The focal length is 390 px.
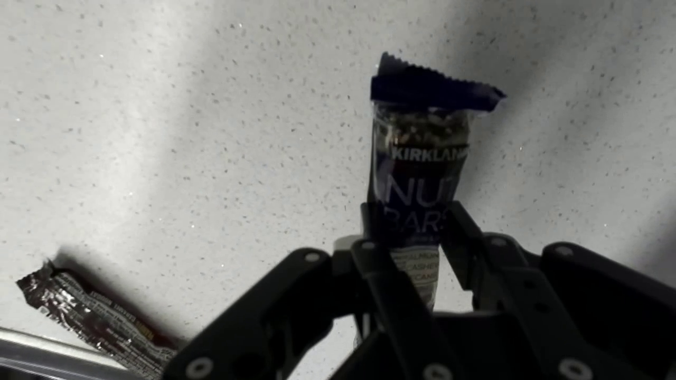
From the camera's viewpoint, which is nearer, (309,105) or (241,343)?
(241,343)

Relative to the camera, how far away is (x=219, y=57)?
22.9cm

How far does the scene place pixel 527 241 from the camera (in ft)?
0.98

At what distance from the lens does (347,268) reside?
0.408ft

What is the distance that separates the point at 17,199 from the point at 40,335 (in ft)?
0.42

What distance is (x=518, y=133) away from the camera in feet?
0.85

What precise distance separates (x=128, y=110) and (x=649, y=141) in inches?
13.70

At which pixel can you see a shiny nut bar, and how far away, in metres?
(420, 173), 0.137 metres

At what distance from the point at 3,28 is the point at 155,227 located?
0.473 ft

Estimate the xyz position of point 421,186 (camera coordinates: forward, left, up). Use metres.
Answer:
(0.140, -0.029, 0.000)

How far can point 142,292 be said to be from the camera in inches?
11.85

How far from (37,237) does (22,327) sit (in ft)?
0.31

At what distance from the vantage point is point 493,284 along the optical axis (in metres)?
0.10

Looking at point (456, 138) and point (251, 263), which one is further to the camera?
point (251, 263)

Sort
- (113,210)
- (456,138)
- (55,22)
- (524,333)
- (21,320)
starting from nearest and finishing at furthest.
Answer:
1. (524,333)
2. (456,138)
3. (55,22)
4. (113,210)
5. (21,320)

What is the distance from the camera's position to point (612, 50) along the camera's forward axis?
0.24 metres

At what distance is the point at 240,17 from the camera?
0.724ft

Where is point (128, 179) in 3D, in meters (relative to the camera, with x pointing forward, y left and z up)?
(0.260, 0.144, 0.004)
